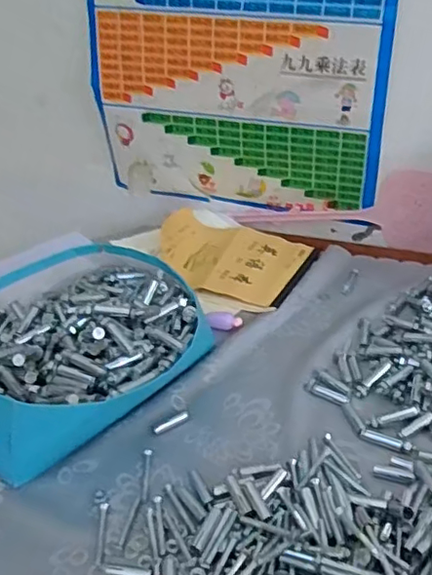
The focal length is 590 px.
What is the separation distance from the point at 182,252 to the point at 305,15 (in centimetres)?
38.0

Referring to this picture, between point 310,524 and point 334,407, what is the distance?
6.10 inches

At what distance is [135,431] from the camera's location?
620mm

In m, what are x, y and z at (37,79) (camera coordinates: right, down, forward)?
(-0.329, -0.386, 1.119)

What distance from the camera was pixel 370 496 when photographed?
52.5cm

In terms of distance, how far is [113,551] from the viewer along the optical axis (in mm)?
510

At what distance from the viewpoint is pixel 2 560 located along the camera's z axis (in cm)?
51.6

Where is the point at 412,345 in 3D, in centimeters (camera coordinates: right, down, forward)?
(23.0, 6.8, 67.9)

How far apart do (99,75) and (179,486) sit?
671mm

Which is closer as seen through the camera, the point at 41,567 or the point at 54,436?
the point at 41,567

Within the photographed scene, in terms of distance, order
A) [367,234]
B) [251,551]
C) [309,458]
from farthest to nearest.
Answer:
[367,234] → [309,458] → [251,551]

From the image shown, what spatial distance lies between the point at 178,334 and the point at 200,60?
448mm

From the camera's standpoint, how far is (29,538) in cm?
53.1

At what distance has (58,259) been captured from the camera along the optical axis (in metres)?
0.800

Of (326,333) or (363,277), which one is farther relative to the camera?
(363,277)

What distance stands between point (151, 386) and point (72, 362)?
0.331 ft

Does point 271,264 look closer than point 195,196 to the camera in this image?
Yes

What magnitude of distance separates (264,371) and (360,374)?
11.0cm

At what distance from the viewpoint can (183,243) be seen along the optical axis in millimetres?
939

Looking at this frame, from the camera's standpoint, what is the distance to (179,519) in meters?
0.526

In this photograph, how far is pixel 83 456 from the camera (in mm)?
605

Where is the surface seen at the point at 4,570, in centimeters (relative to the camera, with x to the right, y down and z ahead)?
(-17.6, 23.6, 50.8)

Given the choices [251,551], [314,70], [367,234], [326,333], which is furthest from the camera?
[367,234]
